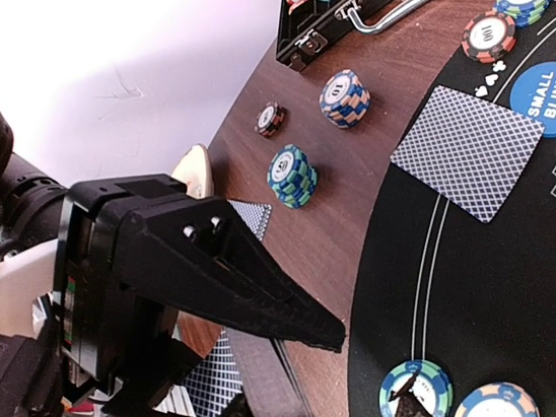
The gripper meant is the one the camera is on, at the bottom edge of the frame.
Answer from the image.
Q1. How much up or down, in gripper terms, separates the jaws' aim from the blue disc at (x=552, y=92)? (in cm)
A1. Up: 9.3 centimeters

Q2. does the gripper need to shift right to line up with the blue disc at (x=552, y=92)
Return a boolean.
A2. True

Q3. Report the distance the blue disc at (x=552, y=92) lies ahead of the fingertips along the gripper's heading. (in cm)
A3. 10.0 centimeters

